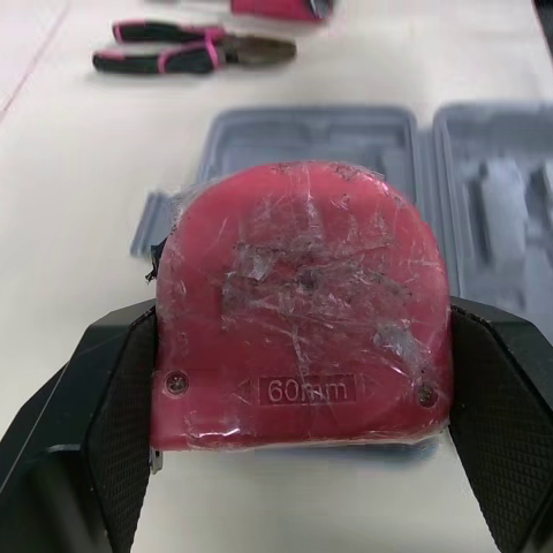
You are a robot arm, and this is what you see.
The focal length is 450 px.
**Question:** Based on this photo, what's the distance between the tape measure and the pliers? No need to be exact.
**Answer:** The distance is about 30 centimetres.

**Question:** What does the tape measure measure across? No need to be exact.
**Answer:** I'd say 6 centimetres.

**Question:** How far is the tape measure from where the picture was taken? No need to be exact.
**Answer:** Its depth is about 8 centimetres.

